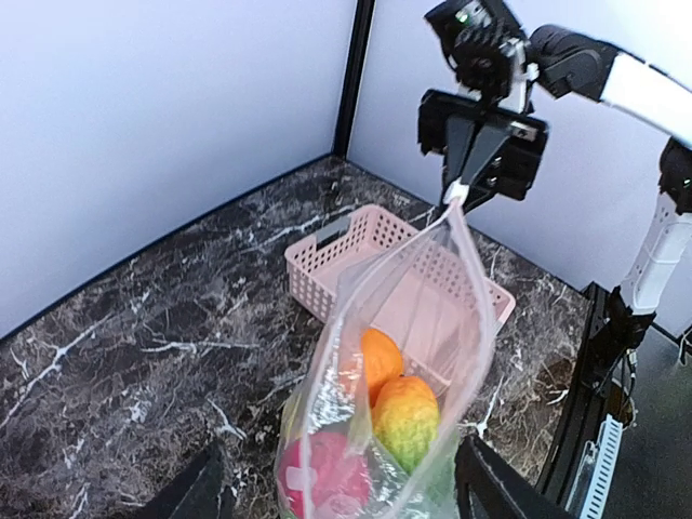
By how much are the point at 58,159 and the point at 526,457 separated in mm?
768

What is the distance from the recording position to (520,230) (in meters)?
0.773

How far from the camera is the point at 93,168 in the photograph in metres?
0.462

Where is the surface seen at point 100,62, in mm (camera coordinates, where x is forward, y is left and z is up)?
(383, 322, 271)

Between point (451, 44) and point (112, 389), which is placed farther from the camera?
point (112, 389)

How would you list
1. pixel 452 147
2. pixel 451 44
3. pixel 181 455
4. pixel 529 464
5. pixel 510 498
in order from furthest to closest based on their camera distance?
pixel 529 464, pixel 181 455, pixel 451 44, pixel 452 147, pixel 510 498

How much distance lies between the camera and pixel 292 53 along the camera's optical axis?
2.187 ft

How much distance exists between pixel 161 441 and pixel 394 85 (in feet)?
2.765

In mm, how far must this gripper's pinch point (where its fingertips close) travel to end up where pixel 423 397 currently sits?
191

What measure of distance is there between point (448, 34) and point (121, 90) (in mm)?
444

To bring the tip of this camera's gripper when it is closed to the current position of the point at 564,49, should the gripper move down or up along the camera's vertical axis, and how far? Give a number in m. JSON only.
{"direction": "up", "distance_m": 0.237}

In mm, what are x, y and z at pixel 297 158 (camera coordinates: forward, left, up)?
(872, 94, 249)

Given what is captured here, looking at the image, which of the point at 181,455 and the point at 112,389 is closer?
the point at 181,455

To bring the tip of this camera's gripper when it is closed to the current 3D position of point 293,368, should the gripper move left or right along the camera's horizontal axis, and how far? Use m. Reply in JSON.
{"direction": "left", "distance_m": 0.060}

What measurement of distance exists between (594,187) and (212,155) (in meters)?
0.759

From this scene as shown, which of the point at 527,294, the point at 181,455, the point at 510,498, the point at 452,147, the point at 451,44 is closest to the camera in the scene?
the point at 510,498

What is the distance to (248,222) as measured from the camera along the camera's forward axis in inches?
26.98

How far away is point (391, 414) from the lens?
257 mm

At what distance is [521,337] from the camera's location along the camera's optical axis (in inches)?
22.42

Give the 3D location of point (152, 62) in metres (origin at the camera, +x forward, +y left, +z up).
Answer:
(0.450, 0.273, 0.296)

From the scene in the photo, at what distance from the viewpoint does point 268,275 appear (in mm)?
597

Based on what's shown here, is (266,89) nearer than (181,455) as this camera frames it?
No

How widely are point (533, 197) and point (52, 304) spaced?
0.952 meters

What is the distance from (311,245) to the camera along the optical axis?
558 millimetres

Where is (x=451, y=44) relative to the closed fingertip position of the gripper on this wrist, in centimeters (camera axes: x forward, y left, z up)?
(17.8, -9.5, 23.9)

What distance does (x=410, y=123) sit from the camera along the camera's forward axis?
835 millimetres

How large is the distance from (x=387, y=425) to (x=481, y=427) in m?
0.270
